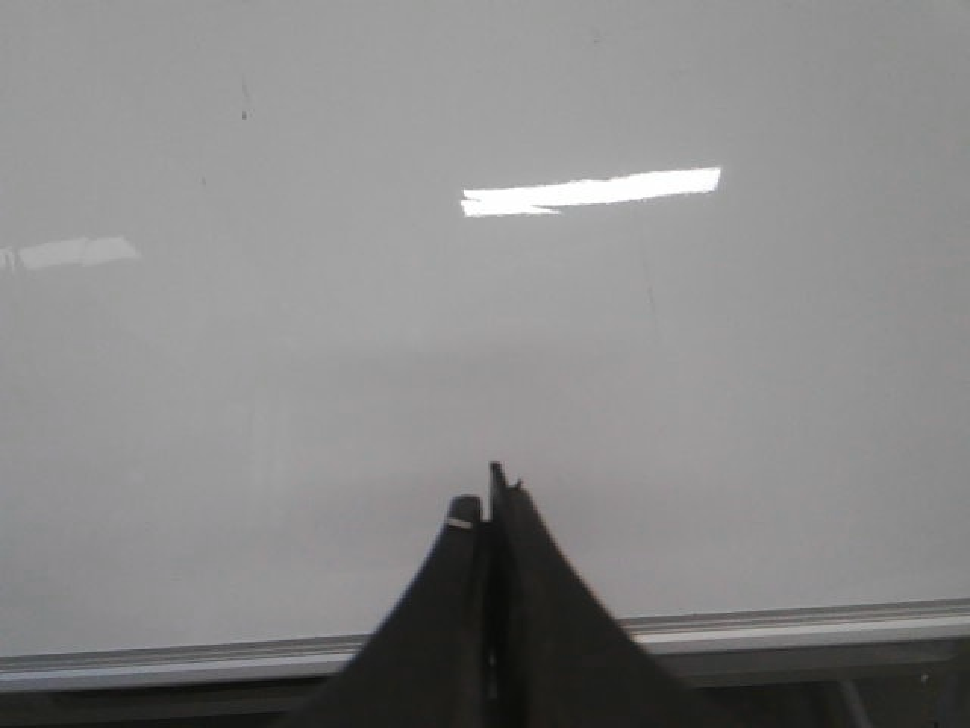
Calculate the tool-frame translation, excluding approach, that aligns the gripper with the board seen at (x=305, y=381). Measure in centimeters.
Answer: The alignment correction needed for the board seen at (x=305, y=381) in gripper coordinates is 8.7 centimeters left and 6.8 centimeters down.
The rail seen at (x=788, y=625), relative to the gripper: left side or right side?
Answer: Horizontally, the rail seen at (x=788, y=625) is offset from the gripper to the right.
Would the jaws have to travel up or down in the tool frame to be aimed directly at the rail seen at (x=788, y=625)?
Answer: To aim directly at the rail seen at (x=788, y=625), the end effector must shift, in its own frame, down.
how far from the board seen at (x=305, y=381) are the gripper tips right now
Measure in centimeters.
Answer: The board seen at (x=305, y=381) sits 25.1 centimeters from the gripper's fingertips.
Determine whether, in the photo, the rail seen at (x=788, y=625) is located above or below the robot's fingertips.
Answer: The rail seen at (x=788, y=625) appears below the robot's fingertips in the photo.
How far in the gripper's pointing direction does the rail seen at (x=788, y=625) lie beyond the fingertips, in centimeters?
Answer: The approach depth from the fingertips to the rail seen at (x=788, y=625) is about 19.2 centimeters.
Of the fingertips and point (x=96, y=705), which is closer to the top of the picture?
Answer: The fingertips are nearer the top of the picture than point (x=96, y=705).
